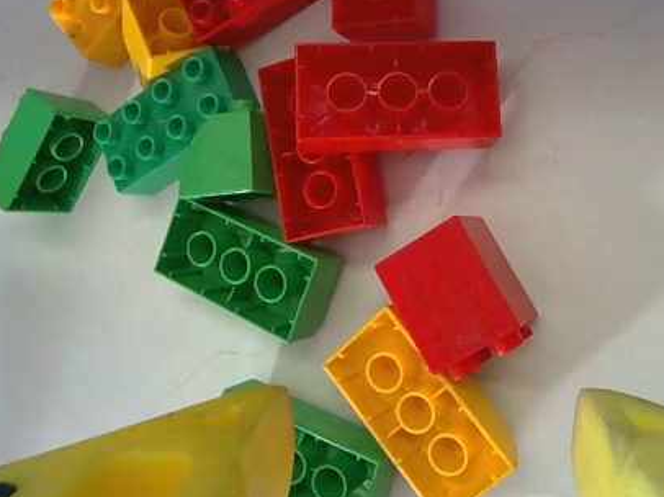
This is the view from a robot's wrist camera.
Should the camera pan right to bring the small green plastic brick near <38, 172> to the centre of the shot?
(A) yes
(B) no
B
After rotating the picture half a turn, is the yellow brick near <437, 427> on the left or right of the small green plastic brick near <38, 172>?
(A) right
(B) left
B
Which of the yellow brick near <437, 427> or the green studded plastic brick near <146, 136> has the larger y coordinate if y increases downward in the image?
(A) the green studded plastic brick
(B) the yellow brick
B
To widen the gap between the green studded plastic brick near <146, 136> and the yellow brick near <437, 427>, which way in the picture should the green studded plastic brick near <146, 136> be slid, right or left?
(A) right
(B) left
B
